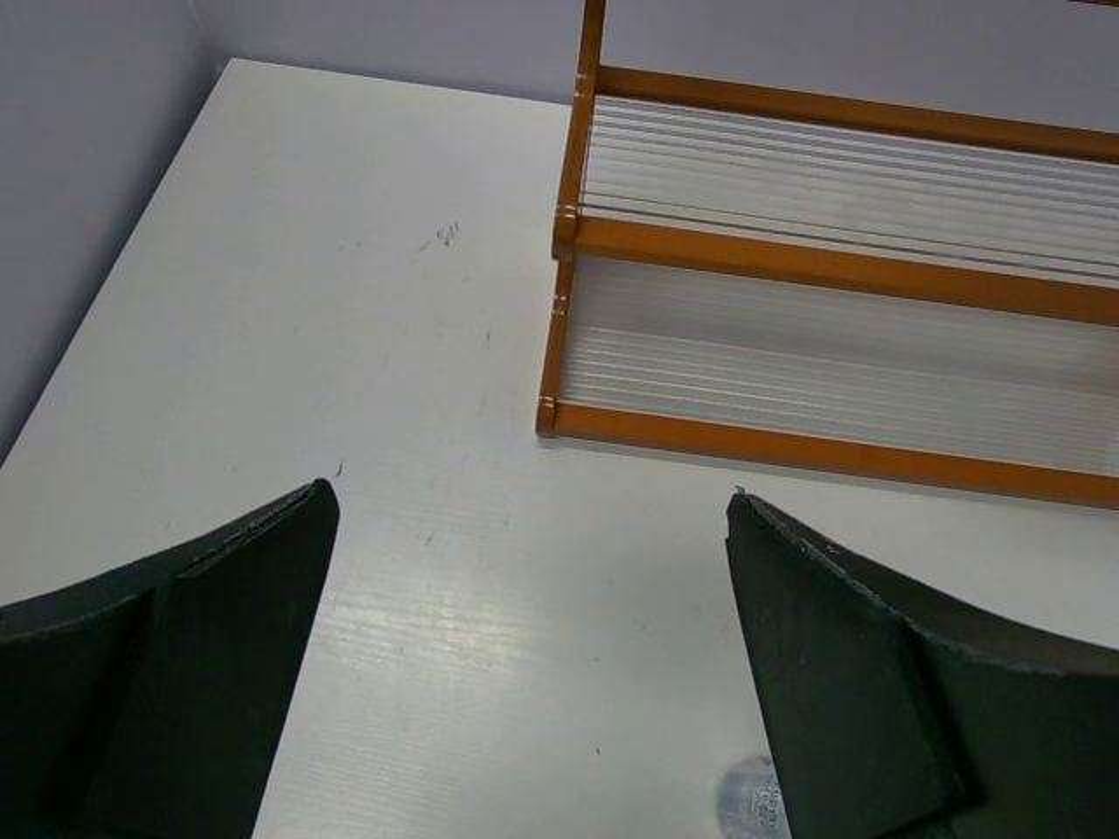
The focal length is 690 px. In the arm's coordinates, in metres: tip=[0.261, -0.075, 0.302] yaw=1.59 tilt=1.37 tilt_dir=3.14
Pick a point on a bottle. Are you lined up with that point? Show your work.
Bottle: pixel (752, 808)
Going straight down, the gripper lands at: (506, 682)
Gap right in the picture ≈ 0.141 m
Gap up in the picture ≈ -0.065 m
Picture right, in the arm's axes = (cos(yaw), sin(yaw)) = (cos(1.59), sin(1.59)) = (-0.019, 1.000)
Picture up, in the arm's axes = (-sin(yaw), cos(yaw)) = (-1.000, -0.019)
Move = gap right × picture right + gap up × picture up = 0.141 × (-0.019, 1.000) + (-0.065) × (-1.000, -0.019) = (0.062, 0.142) m
Target = tip + move = (0.261, -0.075) + (0.062, 0.142) = (0.323, 0.067) m
Distance to move = √(0.062² + 0.142²) = 0.155 m
Lined up (within 0.02 m)? 0.155 ≥ 0.02, so no
